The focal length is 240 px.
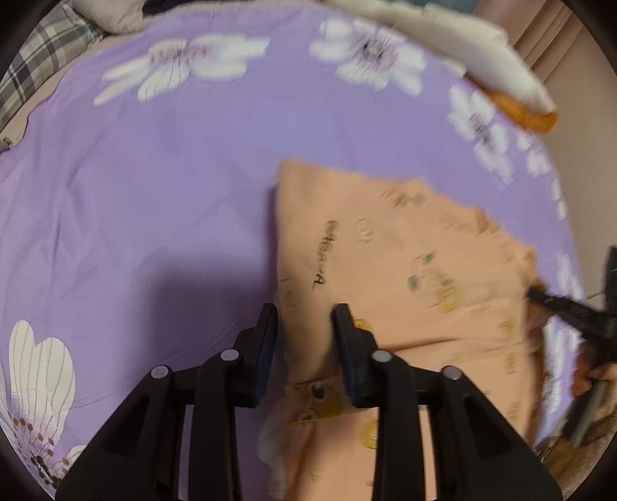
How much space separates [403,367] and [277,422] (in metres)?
0.08

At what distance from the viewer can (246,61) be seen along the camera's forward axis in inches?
9.11

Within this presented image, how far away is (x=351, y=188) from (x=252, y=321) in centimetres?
11.3

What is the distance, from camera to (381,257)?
145 mm

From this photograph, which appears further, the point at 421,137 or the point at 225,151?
the point at 421,137

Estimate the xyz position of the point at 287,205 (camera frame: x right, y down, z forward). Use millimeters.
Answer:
(-13, -28, 139)

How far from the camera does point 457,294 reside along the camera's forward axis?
155mm

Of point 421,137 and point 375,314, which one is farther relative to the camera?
point 421,137

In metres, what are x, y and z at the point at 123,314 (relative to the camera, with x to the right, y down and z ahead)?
(-0.103, 0.035, 0.098)

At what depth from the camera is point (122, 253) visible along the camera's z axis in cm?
11.0

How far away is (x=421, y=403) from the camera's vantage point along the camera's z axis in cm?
6.3

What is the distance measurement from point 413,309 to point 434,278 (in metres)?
0.04

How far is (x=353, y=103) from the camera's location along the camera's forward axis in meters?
0.24

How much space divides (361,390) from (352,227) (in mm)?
103

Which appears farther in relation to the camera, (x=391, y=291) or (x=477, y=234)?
(x=477, y=234)

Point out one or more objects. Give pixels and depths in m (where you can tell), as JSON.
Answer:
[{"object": "peach garment", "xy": [385, 251], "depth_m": 0.149}, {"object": "purple flowered bedspread", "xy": [154, 192], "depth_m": 0.131}, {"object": "white plush goose", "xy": [481, 58]}]

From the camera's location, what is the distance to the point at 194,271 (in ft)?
0.40

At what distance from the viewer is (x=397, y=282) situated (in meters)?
0.14
